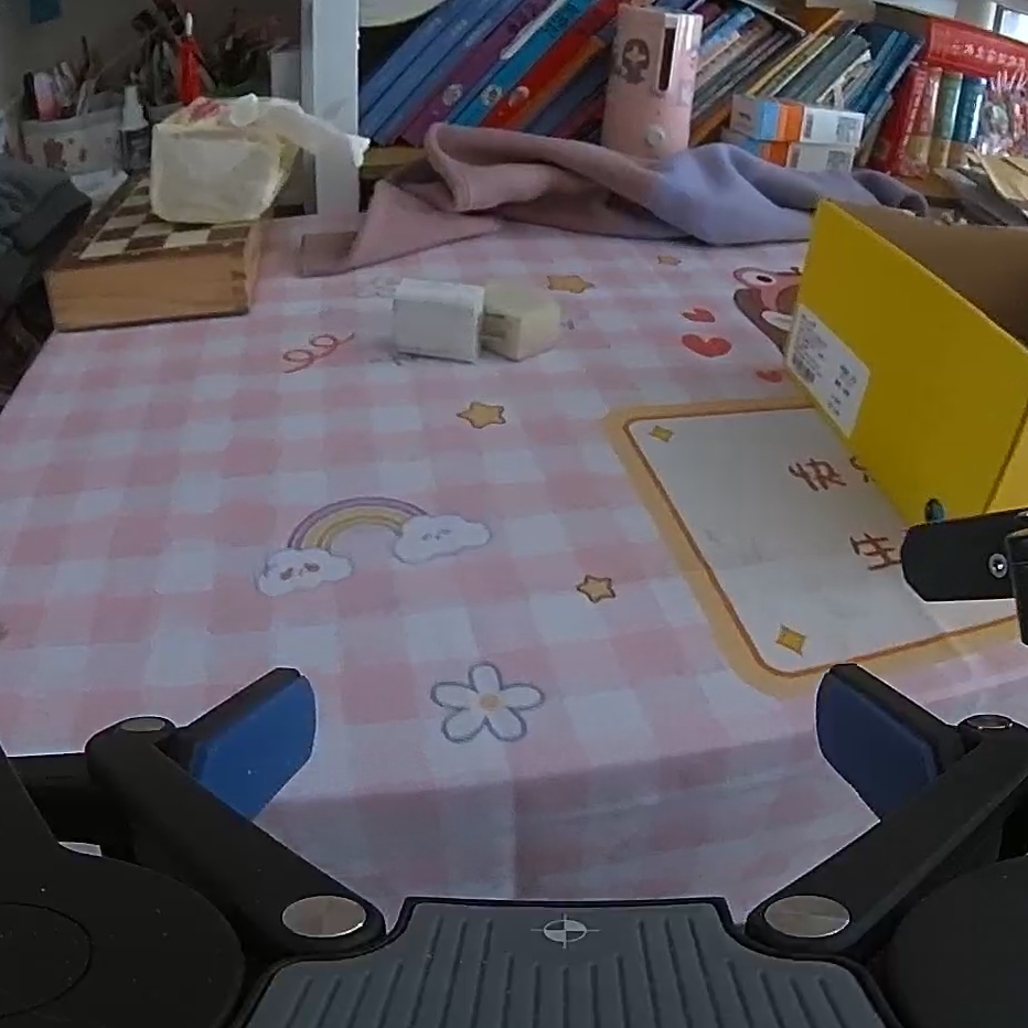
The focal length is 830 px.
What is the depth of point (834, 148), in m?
0.832
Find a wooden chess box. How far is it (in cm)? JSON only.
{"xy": [159, 263], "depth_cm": 50.2}
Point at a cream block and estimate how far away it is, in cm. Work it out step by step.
Location: (523, 320)
Endpoints: (482, 322), (561, 322)
Apparent span = 561 - 482 = 79 px
Actual span ~ 5.2 cm
Depth = focal length * actual span / apparent span = 830 * 5.2 / 79 = 54.6 cm
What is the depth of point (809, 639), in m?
0.336
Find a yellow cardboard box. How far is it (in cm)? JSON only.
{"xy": [931, 389], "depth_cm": 38.2}
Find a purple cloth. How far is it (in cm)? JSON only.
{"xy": [622, 191], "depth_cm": 69.0}
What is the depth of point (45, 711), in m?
0.262
